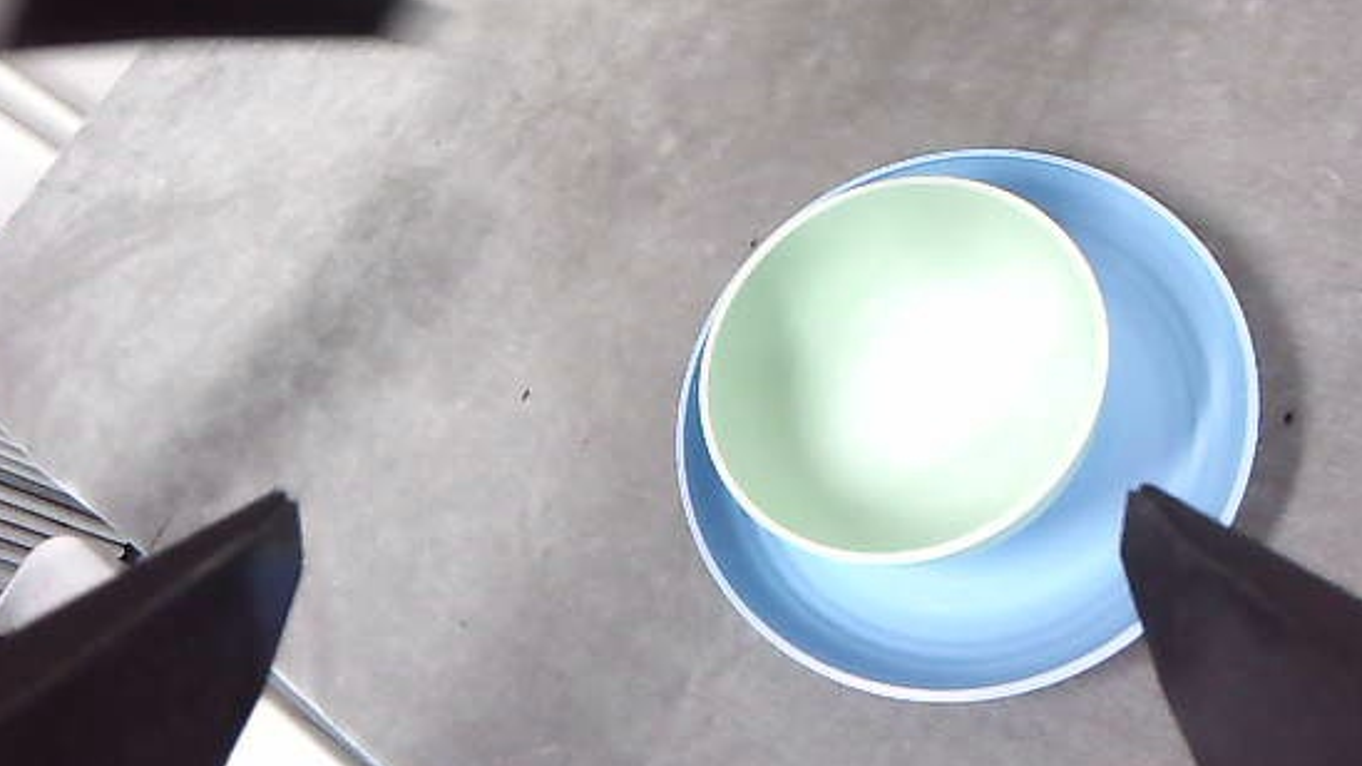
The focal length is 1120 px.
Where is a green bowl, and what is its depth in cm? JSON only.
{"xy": [908, 351], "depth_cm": 41.8}
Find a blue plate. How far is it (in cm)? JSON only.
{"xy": [1007, 618], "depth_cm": 35.7}
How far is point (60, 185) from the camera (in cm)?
75.0
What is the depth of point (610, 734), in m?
0.402
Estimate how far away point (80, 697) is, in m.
0.087
